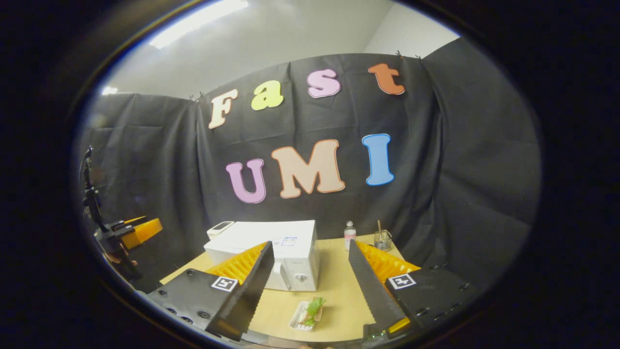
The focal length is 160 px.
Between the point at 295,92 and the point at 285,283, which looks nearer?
the point at 285,283

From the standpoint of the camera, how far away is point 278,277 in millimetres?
408

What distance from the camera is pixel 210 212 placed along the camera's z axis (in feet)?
3.353

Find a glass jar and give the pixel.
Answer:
[382, 240]

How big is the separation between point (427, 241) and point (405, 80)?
1209 millimetres

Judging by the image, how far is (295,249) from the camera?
450 mm

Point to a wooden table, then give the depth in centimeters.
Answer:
(334,281), 50.3 centimeters

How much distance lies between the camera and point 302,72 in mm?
752

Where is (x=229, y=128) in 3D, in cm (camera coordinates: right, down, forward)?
(-54.6, -38.1, 88.9)

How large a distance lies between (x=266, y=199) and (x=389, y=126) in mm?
854

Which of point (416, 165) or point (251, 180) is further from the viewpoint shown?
point (251, 180)

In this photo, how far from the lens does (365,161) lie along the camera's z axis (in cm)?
77.4

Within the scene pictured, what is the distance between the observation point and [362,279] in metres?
0.094

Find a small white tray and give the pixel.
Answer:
[301,321]

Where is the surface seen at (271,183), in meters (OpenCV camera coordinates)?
(-0.227, 0.037, 0.874)

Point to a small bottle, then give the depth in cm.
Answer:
(349, 233), 71.8 cm

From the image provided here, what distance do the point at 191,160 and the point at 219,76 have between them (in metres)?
0.836

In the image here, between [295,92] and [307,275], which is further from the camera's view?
[295,92]

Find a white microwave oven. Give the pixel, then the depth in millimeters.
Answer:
(294, 257), 410 millimeters

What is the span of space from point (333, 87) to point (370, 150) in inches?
18.12

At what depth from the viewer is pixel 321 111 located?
769 millimetres

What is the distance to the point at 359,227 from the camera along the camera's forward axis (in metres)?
0.844
